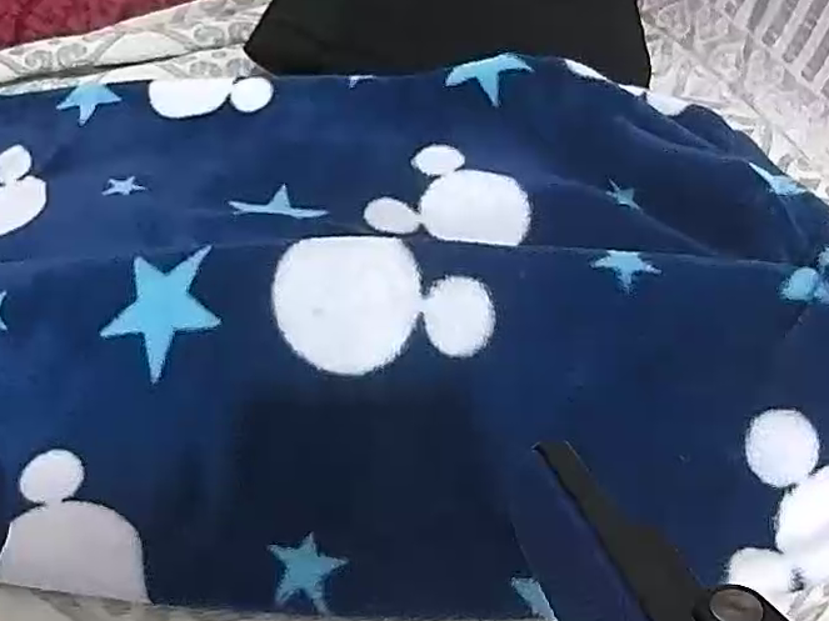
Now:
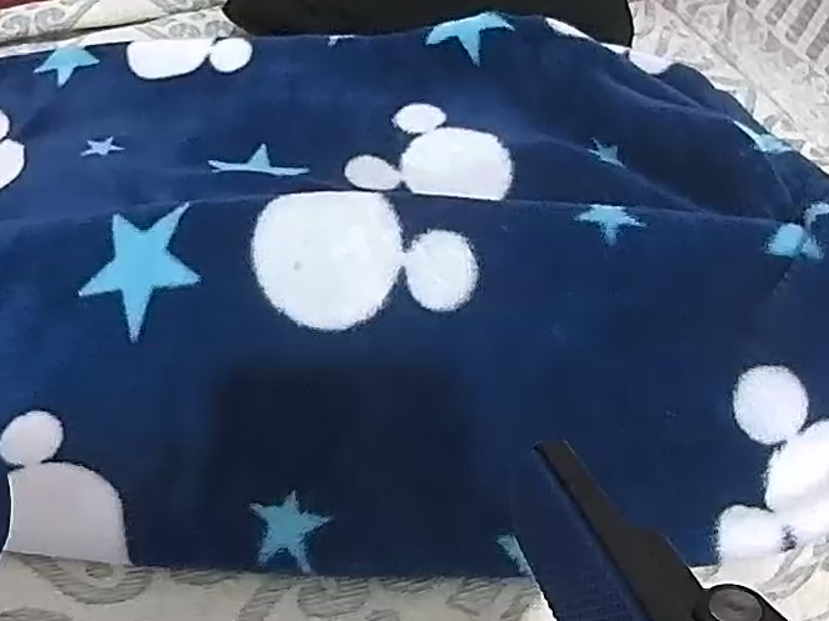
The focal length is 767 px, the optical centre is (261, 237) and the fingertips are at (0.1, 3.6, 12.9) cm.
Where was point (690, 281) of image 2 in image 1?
[704, 326]
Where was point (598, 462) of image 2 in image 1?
[600, 469]
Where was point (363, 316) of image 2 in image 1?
[382, 361]
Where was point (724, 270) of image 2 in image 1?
[738, 314]
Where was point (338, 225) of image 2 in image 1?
[357, 270]
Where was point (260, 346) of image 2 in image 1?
[280, 389]
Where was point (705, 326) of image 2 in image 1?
[718, 370]
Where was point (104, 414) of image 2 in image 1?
[124, 453]
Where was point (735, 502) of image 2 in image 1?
[746, 545]
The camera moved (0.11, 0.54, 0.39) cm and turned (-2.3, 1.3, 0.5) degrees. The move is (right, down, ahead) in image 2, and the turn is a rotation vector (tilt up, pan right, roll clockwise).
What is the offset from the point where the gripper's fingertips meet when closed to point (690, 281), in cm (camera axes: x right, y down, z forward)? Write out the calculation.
Match in image 1: (704, 326)
Lens distortion: too large to triangulate
Depth by eye ≈ 24.9 cm
Right of the camera ≈ 15.7 cm
Down from the camera ≈ 1.6 cm
From the fingertips = (right, down, depth) − fingertips = (15.7, 1.6, 24.9) − (0.1, 3.6, 12.9) = (15.6, -2.0, 12.0) cm
Between the fingers? no
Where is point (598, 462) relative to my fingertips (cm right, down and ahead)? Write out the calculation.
Match in image 1: (600, 469)
Lens distortion: too large to triangulate
Depth by eye ≈ 23.2 cm
Right of the camera ≈ 11.3 cm
Down from the camera ≈ 7.6 cm
From the fingertips = (right, down, depth) − fingertips = (11.3, 7.6, 23.2) − (0.1, 3.6, 12.9) = (11.2, 4.0, 10.3) cm
Between the fingers? no
